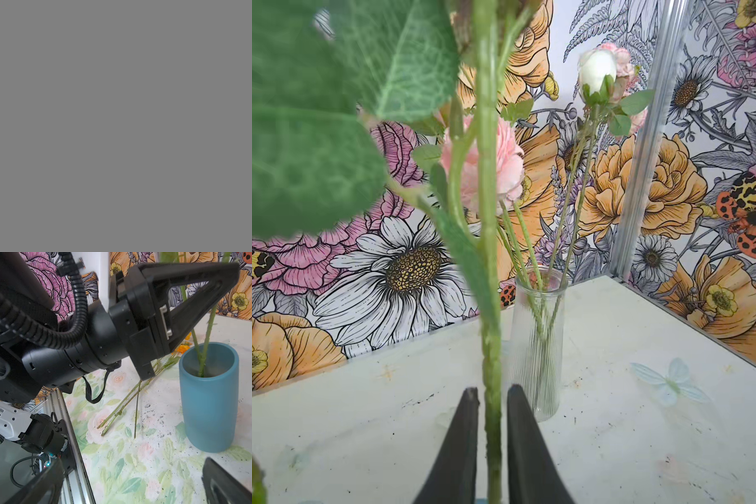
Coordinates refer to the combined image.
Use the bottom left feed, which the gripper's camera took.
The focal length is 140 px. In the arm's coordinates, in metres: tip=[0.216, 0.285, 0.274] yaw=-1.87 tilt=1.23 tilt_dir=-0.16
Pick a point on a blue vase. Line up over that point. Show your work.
Blue vase: at (209, 400)
Where the gripper would land: (180, 502)
Gap right in the picture ≈ 0.081 m
Gap up in the picture ≈ 0.088 m
Picture right, in the arm's axes = (cos(yaw), sin(yaw)) = (cos(-1.87), sin(-1.87)) = (-0.295, -0.956)
Picture up, in the arm's axes = (-sin(yaw), cos(yaw)) = (0.956, -0.295)
Move = gap right × picture right + gap up × picture up = 0.081 × (-0.295, -0.956) + 0.088 × (0.956, -0.295) = (0.060, -0.103) m
Target = tip + move = (0.216, 0.285) + (0.060, -0.103) = (0.276, 0.182) m
Distance to move = √(0.060² + (-0.103)²) = 0.119 m
Already lined up (within 0.02 m)? 0.119 ≥ 0.02, so no
